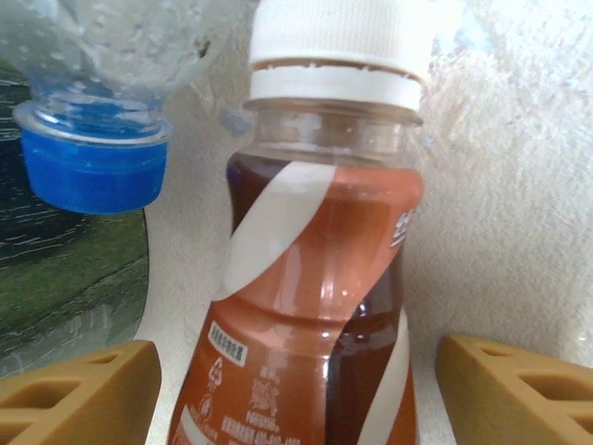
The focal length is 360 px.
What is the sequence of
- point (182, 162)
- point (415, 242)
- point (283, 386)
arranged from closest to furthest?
point (283, 386) < point (415, 242) < point (182, 162)

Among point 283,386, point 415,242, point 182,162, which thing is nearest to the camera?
point 283,386

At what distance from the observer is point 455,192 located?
0.079m

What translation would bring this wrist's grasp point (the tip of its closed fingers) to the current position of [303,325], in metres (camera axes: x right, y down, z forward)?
(0.001, -0.016, -0.032)

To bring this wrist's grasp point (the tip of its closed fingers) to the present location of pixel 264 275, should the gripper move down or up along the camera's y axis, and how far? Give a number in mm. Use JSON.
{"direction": "up", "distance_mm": 25}

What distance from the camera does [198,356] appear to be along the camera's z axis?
0.073 m

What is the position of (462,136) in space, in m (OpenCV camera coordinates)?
(0.036, -0.018, 0.075)

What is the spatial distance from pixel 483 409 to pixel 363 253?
0.139ft

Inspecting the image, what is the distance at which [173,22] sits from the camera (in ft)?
0.204

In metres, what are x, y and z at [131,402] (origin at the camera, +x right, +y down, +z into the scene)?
(-0.036, 0.041, 0.080)

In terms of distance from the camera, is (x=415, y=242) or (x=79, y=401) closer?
(x=79, y=401)

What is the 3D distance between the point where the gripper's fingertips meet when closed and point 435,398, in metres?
0.041

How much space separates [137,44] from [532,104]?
0.242ft

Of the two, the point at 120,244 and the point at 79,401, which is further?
the point at 120,244

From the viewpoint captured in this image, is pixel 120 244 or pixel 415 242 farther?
pixel 120 244

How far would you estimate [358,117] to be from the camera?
0.061 metres

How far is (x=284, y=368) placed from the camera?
61 mm

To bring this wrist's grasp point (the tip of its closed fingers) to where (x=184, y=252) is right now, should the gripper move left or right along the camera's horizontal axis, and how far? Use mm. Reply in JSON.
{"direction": "left", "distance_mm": 38}

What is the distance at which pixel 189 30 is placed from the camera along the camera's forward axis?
64 millimetres

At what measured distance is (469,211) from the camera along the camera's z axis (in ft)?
0.261

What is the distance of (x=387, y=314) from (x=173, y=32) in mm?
64

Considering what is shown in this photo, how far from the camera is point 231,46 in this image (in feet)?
0.309

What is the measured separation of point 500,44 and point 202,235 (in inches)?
3.71

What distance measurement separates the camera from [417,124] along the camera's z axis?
0.077 metres

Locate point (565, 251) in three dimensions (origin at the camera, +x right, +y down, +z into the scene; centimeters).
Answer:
(5.6, 0.6, 7.3)

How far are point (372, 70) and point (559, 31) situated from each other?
0.037 meters

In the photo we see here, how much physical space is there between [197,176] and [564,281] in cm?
9.8
